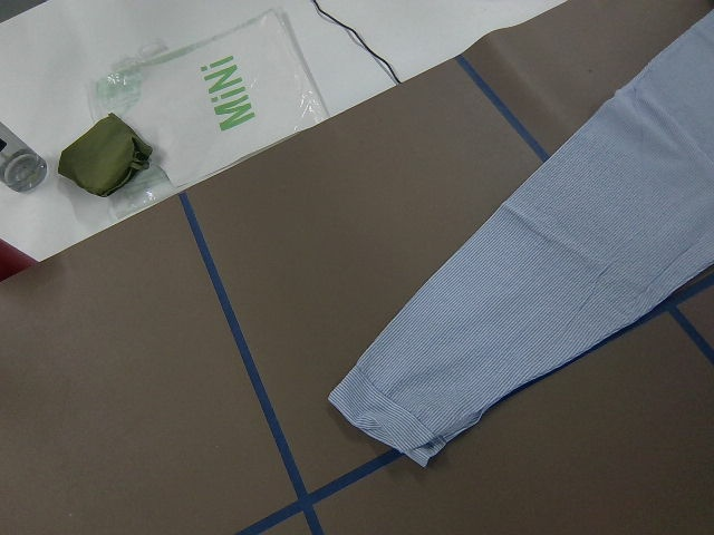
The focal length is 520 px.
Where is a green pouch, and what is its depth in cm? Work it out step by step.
Location: (103, 161)
Opposite edges: (75, 183), (136, 133)
Span in pixels = √((136 − 75)² + (183 − 133)²) = 79 px
Actual span ≈ 11.5 cm
Distance from the camera = focal length × actual span / span in pixels = 520 × 11.5 / 79 = 75.7 cm
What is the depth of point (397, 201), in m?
0.604
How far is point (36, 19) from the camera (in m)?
1.014
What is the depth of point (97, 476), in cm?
52.1
